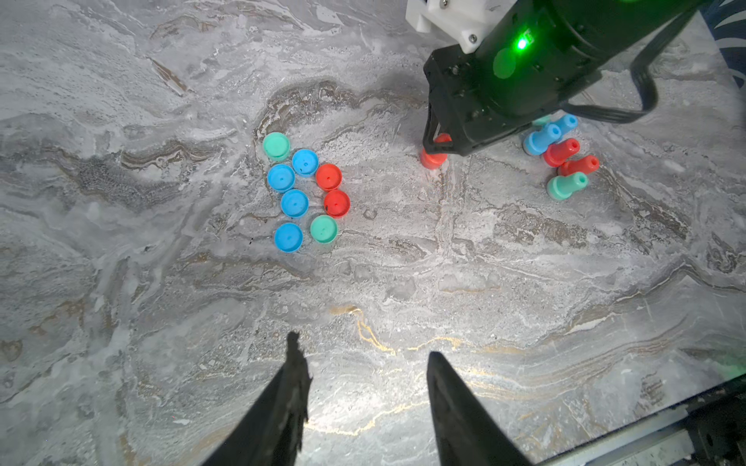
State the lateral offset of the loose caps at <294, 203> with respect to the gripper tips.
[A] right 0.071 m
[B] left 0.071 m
B
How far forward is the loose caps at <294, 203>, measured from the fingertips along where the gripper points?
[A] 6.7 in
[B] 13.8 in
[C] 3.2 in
A
